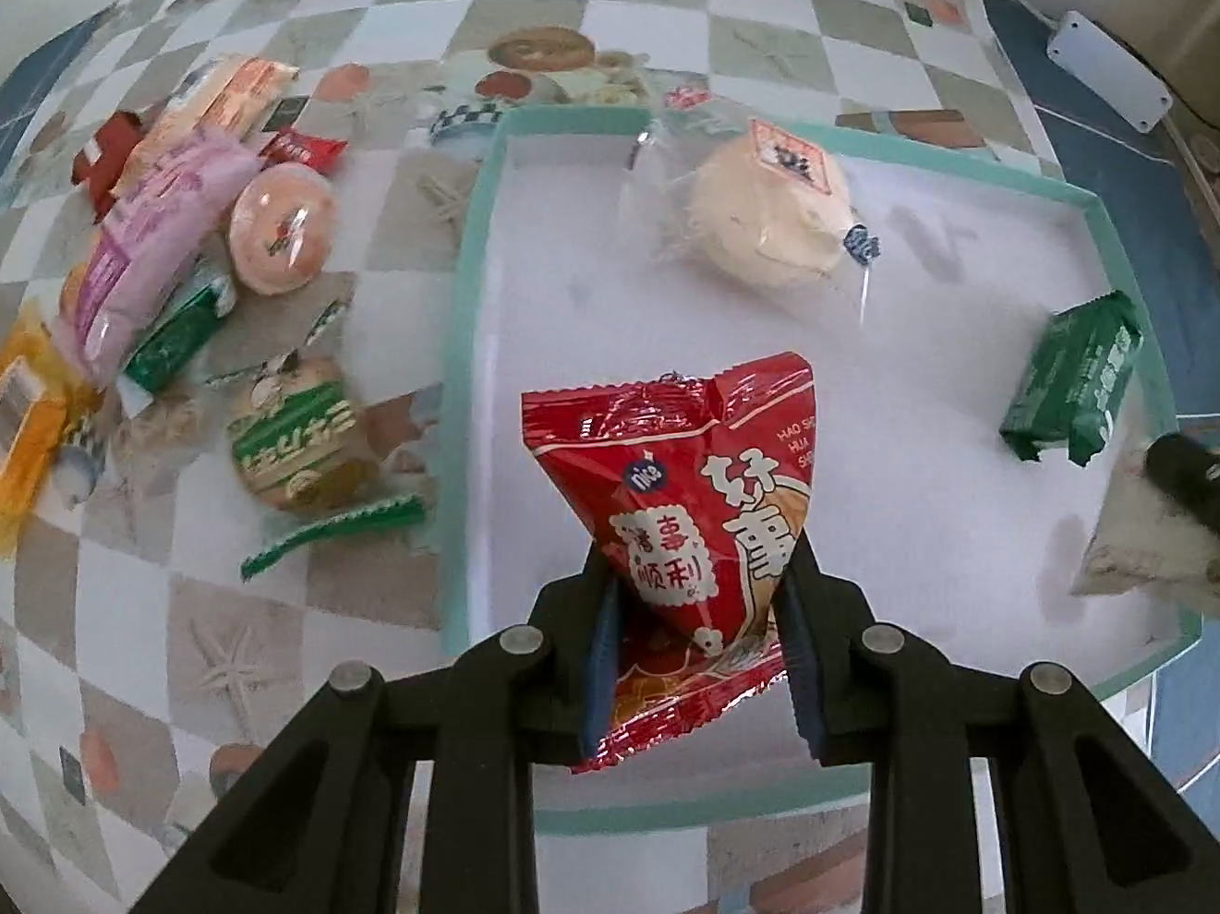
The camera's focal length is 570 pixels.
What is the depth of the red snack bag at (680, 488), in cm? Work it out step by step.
Real size ~ 5.2 cm
Opposite edges: (663, 377), (706, 654)
Size in the image = sqrt((706 - 663)**2 + (654 - 377)**2) = 280 px
Distance from the camera = focal length * real size / size in the image = 570 * 5.2 / 280 = 10.6 cm
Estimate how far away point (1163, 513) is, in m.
0.130
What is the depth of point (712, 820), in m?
0.119
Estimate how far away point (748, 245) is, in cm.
16.4
